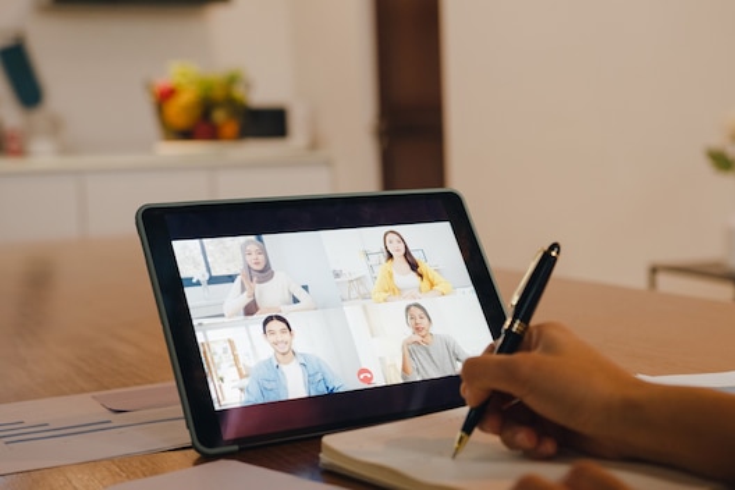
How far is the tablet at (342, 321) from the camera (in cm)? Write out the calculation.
Edges: (158, 316), (504, 316)
Physical size ≈ 23.7 cm
Size in the image = 504 - 158 = 346 px
Focal length ≈ 1100 px
Distance from the camera = focal length · physical size / size in the image = 1100 · 23.7 / 346 = 75.3 cm
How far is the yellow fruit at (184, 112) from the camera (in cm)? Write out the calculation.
Edges: (181, 88), (181, 131)
Physical size ≈ 17.4 cm
Size in the image = 131 - 88 = 43 px
Distance from the camera = focal length · physical size / size in the image = 1100 · 17.4 / 43 = 445.1 cm
